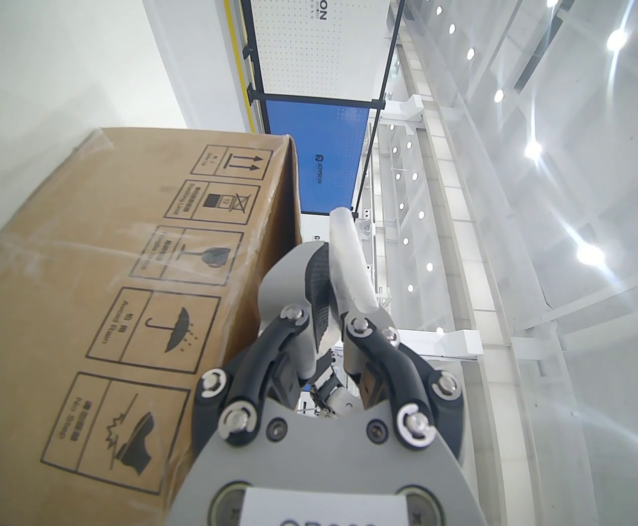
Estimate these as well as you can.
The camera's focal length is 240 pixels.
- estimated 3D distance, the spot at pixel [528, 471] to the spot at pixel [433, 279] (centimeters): 625.4
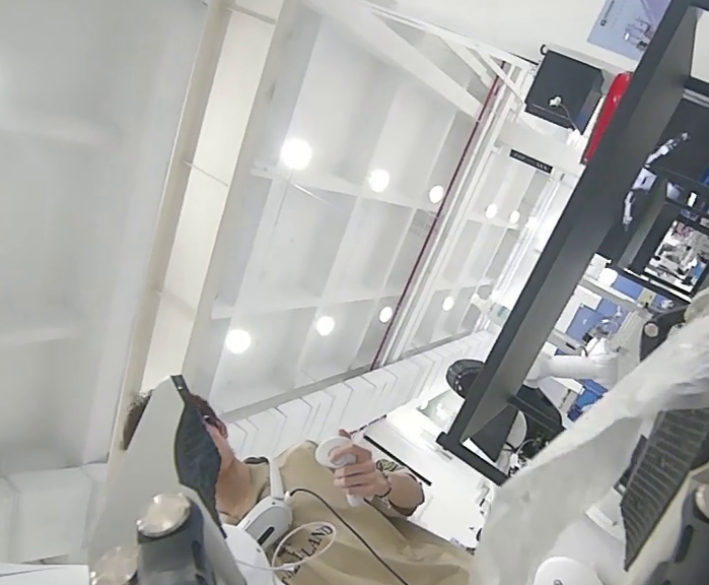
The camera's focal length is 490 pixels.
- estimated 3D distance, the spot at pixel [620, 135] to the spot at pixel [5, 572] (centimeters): 87.2
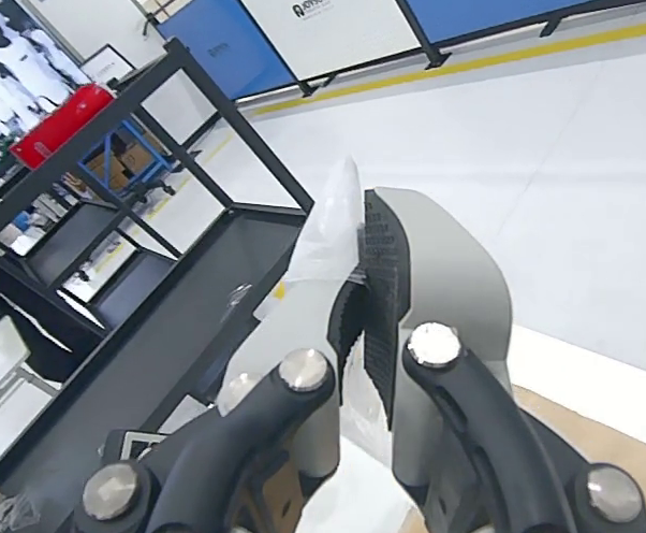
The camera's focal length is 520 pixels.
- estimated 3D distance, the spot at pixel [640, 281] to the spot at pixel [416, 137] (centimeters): 134.0
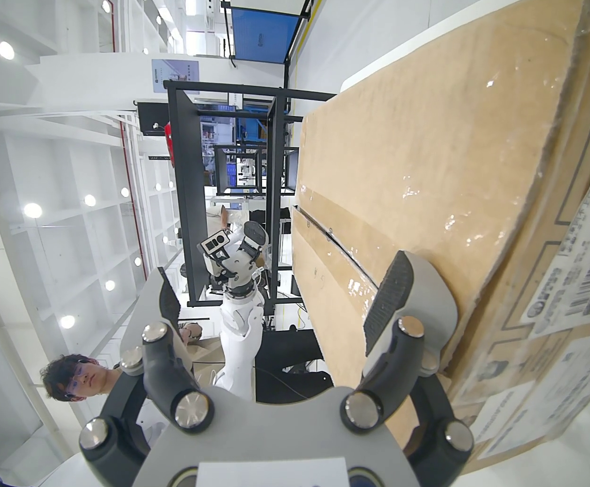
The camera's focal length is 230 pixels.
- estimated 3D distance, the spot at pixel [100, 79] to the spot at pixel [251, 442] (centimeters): 470.2
